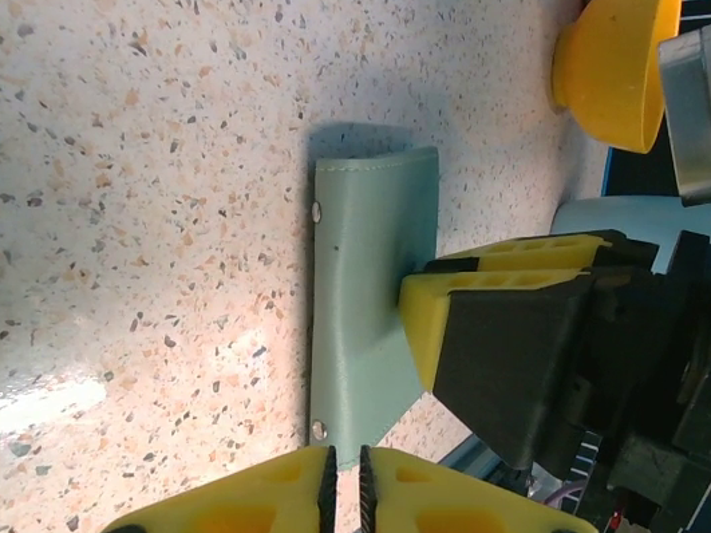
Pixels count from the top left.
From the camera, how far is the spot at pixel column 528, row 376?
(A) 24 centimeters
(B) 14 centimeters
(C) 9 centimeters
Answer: B
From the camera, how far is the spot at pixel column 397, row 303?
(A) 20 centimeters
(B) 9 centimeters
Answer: A
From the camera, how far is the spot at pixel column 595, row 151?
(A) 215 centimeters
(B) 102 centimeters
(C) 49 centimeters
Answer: C
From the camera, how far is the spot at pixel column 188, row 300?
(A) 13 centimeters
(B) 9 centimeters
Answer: A
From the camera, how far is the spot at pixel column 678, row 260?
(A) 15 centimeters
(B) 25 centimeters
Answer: A
